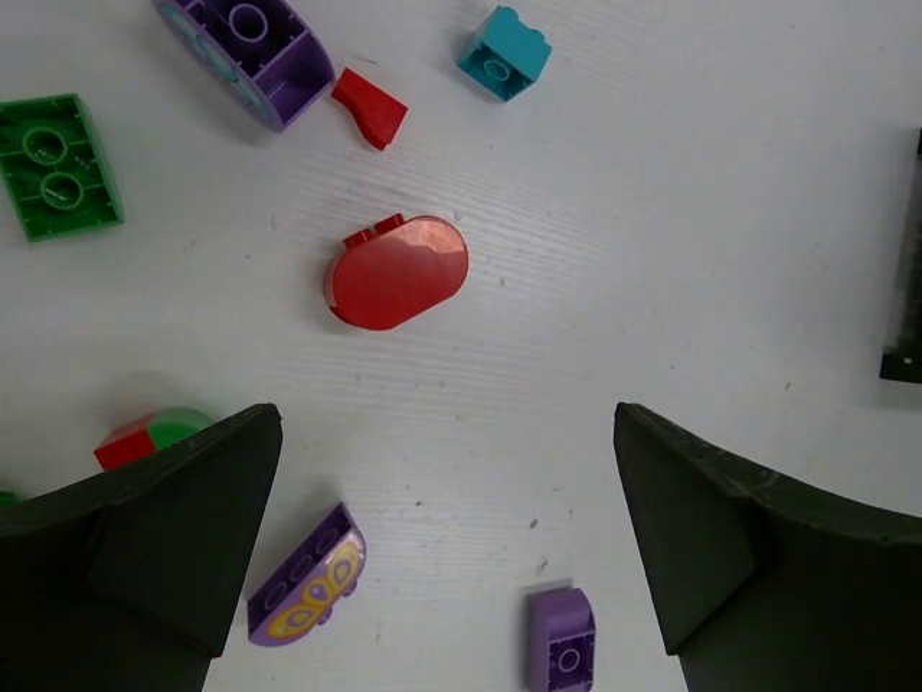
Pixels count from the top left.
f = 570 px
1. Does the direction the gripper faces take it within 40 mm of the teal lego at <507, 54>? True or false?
True.
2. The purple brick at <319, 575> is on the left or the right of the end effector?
Left.
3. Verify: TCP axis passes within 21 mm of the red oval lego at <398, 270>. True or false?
False.
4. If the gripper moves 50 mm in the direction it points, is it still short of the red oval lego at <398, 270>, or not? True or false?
True.
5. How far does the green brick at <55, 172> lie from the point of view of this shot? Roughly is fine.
205 mm.
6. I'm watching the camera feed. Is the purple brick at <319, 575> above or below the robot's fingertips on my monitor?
Below.
